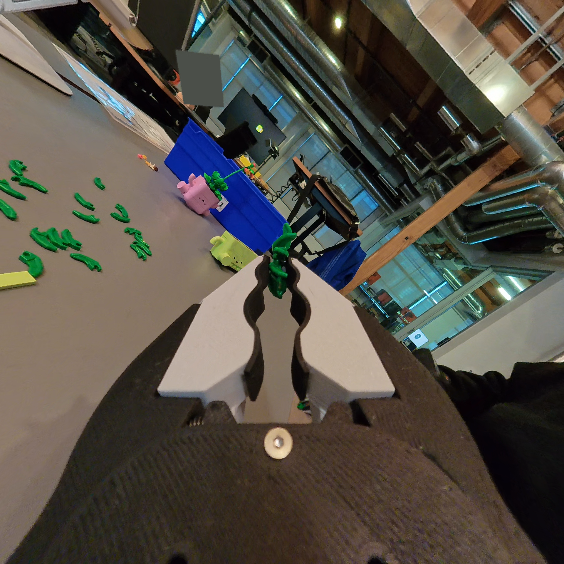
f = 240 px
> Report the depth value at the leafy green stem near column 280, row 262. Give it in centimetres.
~13.9 centimetres
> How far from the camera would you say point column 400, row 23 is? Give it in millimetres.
~2131 millimetres
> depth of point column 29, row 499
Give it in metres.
~0.084 metres
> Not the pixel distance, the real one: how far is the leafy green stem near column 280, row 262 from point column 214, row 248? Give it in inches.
~9.8 inches
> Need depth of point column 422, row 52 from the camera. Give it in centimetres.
~215.2 centimetres
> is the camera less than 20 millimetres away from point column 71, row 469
no
